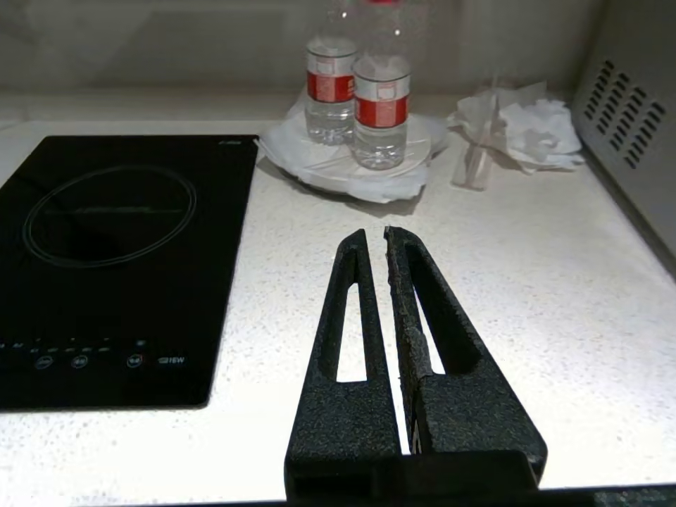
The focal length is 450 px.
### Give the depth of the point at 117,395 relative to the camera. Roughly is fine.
374 mm.

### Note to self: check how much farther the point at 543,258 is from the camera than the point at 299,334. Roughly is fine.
77 mm.

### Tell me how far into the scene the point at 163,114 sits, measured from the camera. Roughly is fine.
703 mm.

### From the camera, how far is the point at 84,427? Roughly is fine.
359 mm.

